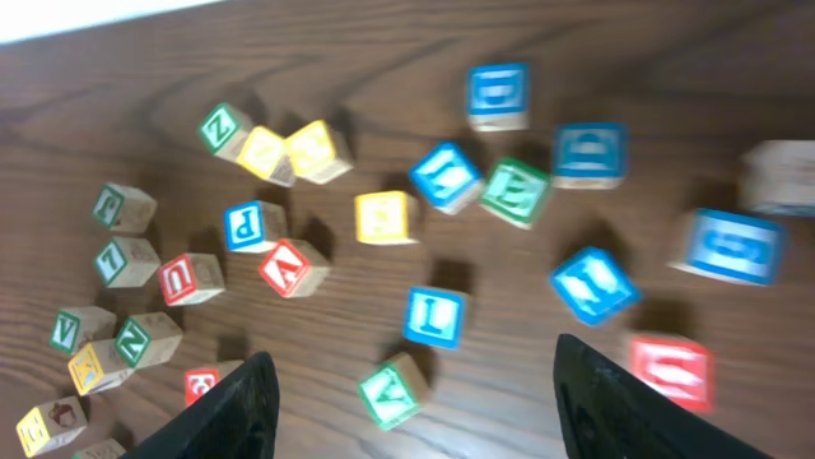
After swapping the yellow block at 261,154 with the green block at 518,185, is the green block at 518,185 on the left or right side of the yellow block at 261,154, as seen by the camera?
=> left
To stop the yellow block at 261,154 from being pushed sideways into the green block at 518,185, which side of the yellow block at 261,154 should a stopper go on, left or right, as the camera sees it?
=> right
